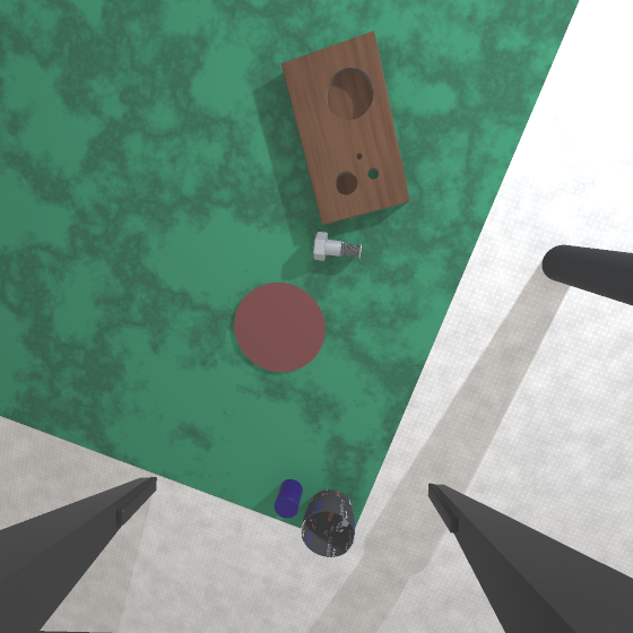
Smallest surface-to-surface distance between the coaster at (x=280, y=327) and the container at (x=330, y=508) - 156 mm
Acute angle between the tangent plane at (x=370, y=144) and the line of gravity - 90 degrees
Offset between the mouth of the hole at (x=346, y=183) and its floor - 18 mm
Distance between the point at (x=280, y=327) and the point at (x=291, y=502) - 202 mm
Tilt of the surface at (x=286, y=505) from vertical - 90 degrees
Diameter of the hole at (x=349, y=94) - 44 mm
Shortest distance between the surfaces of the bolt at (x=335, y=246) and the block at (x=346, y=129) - 7 mm
